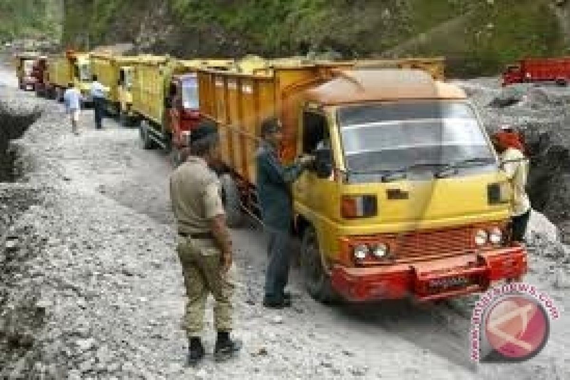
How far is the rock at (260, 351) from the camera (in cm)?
795.7
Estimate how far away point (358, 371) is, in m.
7.71
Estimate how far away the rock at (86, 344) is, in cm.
824.2
